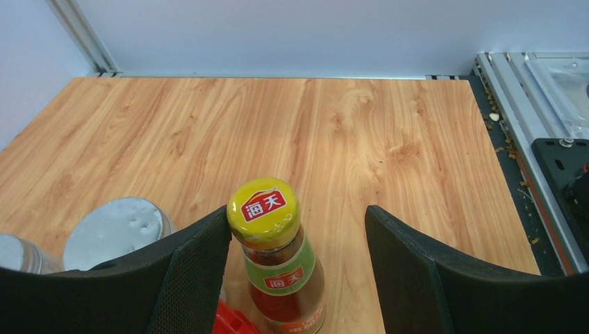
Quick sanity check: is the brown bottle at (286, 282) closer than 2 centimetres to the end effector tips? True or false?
false
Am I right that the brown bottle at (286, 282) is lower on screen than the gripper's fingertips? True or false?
true
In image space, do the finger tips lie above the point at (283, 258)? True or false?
true
